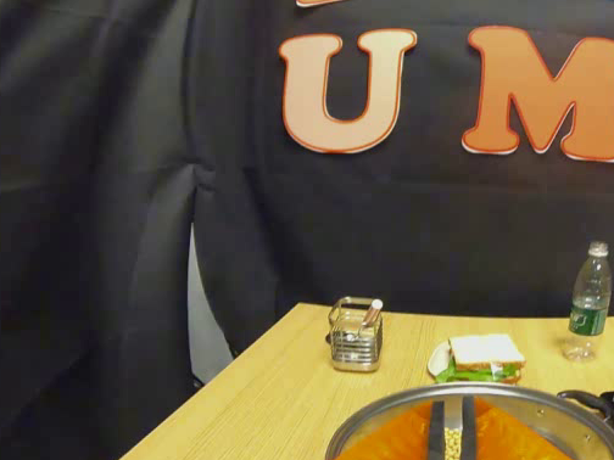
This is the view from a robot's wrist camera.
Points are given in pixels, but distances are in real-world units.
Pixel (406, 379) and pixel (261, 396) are 21.0 cm apart.
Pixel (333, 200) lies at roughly 85.0 cm from the camera.
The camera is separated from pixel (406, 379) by 51.8 cm.
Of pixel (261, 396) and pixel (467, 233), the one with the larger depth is pixel (467, 233).
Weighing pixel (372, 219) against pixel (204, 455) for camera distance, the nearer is pixel (204, 455).
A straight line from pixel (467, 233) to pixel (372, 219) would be 20.6 cm long.
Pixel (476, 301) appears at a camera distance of 78.8 cm.
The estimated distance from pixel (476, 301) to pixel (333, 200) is 40.8 cm.
